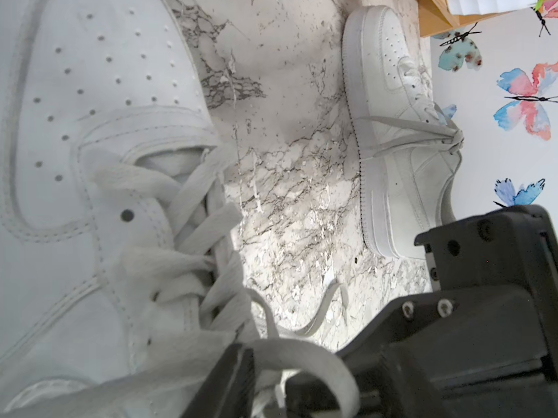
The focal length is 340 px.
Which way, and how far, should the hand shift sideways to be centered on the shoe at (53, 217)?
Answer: left 3.2 inches
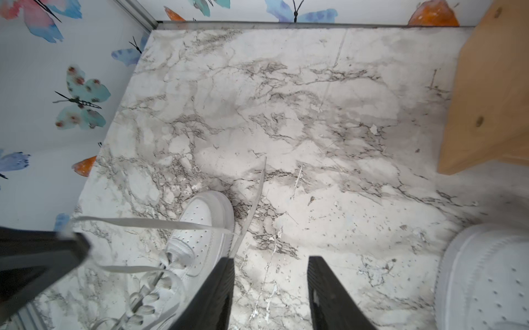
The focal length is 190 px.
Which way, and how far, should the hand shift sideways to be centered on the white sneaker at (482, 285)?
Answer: right 6.8 inches
